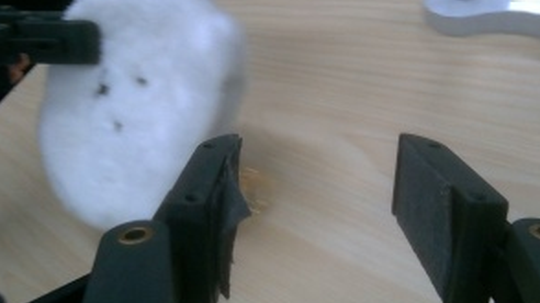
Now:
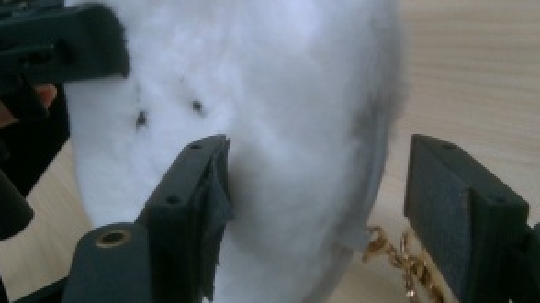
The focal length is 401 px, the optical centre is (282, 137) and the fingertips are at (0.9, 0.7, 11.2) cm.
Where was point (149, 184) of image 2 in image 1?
[102, 129]
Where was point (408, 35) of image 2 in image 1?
[317, 45]
